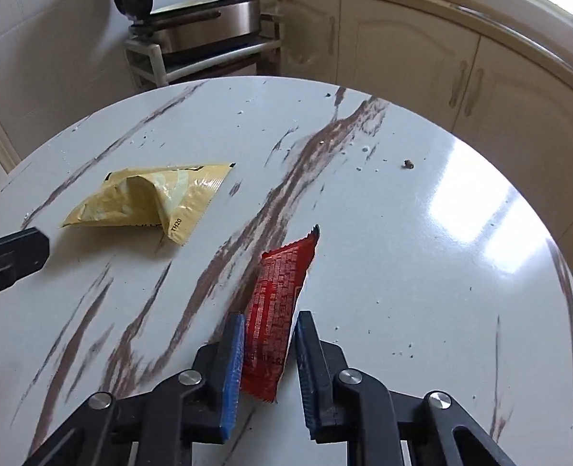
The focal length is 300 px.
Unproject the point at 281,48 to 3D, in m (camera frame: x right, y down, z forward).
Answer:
(-0.004, -0.579, 0.793)

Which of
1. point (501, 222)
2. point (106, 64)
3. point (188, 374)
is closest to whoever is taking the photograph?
point (188, 374)

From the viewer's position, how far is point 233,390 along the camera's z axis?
0.07 m

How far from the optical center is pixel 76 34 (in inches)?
20.63

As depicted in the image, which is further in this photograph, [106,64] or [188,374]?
[106,64]

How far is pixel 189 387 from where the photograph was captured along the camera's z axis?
69mm

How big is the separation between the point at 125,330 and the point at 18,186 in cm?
20.8

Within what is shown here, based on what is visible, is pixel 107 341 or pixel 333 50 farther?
pixel 333 50

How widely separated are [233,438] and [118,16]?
97.5cm

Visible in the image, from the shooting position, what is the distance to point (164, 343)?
0.11 meters

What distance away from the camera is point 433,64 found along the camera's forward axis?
1.842ft

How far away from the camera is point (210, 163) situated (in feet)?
0.61

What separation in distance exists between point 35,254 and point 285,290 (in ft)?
0.39

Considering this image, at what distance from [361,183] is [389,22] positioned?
26.52 inches

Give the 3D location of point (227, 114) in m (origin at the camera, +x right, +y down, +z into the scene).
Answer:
(-0.047, -0.098, 0.226)

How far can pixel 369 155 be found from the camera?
7.52 inches

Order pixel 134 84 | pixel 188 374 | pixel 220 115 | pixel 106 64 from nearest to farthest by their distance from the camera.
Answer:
pixel 188 374, pixel 220 115, pixel 106 64, pixel 134 84

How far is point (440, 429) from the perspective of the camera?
0.05m

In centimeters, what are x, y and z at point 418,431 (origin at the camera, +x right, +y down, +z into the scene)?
(3.7, 5.3, 6.0)

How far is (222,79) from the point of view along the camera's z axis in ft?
0.90

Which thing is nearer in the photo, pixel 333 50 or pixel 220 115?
pixel 220 115

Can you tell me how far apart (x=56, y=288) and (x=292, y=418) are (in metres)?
0.14

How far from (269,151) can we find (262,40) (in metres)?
0.72
